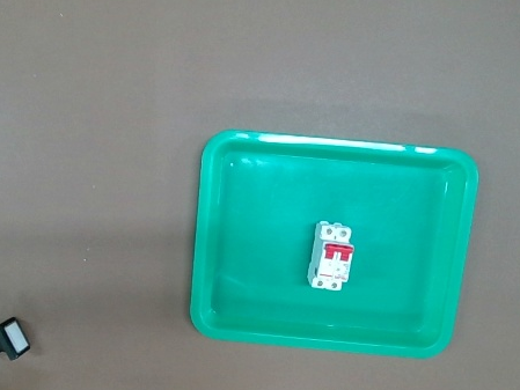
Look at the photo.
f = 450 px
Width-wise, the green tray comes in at 334 mm.
